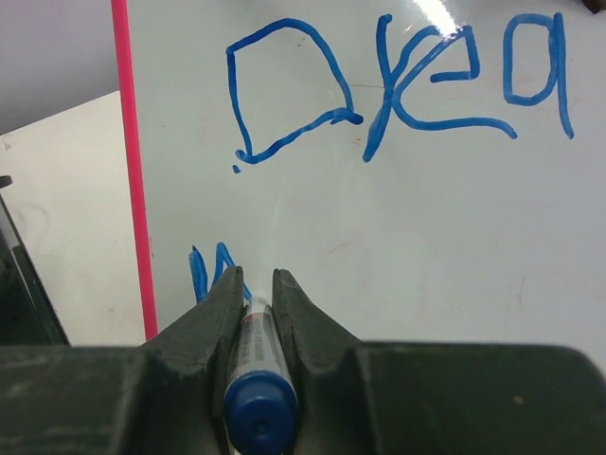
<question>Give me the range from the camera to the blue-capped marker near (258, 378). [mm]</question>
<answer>69 mm.</answer>
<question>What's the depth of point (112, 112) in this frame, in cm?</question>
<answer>49.1 cm.</answer>
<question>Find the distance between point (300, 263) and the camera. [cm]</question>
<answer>16.9 cm.</answer>
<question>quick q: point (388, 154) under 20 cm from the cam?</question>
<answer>Yes.</answer>
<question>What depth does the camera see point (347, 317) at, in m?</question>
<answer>0.175 m.</answer>
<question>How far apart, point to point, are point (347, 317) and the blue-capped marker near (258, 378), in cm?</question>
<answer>11.0 cm.</answer>
